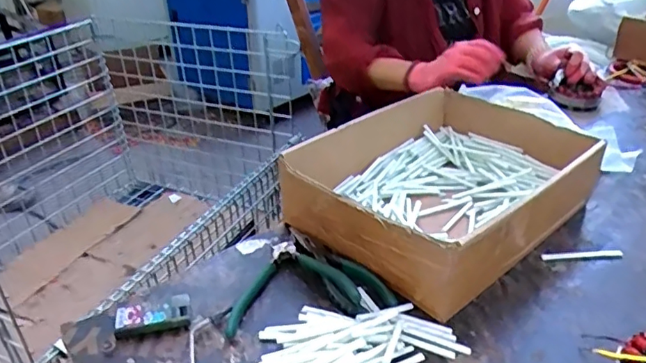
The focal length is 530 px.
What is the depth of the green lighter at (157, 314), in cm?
49.6
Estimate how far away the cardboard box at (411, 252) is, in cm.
63.4
